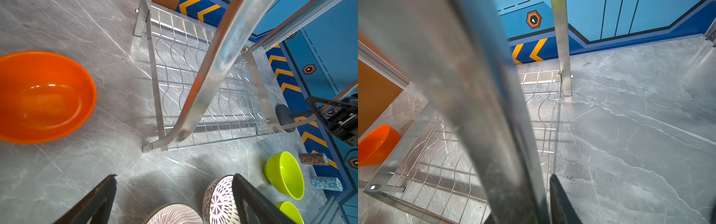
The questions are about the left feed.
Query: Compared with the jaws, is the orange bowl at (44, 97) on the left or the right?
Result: Confirmed: left.
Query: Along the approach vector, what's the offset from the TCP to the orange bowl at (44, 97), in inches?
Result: About 4.0 inches.
